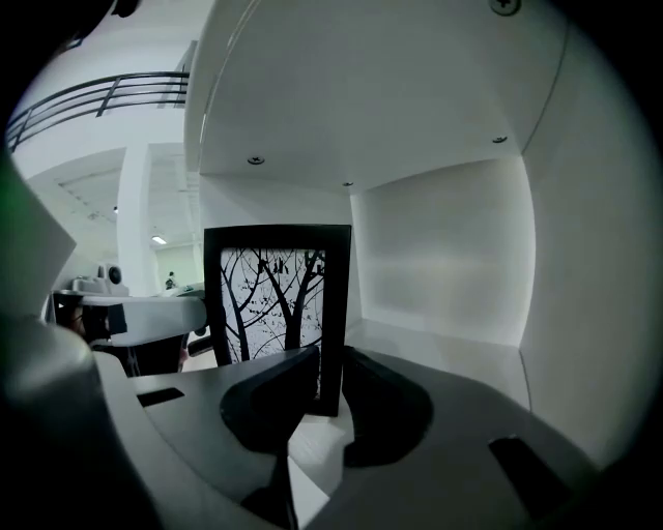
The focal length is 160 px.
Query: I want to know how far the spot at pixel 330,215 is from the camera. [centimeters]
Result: 23.3 centimetres from the camera.
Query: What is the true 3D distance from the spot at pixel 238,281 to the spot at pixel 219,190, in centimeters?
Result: They're about 9.8 centimetres apart.
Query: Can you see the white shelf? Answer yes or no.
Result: Yes.
